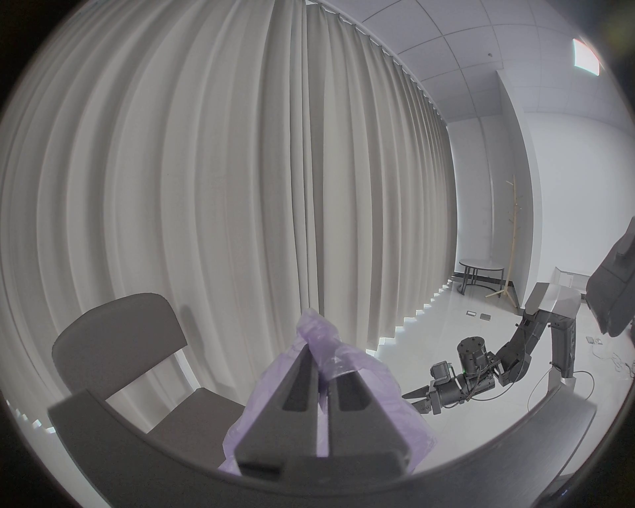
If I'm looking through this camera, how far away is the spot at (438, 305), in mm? About 1742 mm.
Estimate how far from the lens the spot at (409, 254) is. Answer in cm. Its depth is about 132.0 cm.
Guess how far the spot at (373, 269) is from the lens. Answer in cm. Its depth is about 106.5 cm.
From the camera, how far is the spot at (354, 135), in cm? The camera is 82.9 cm from the spot at (354, 135).
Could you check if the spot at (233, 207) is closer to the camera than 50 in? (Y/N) Y
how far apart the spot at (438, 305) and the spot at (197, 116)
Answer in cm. That's roughly 251.3 cm.
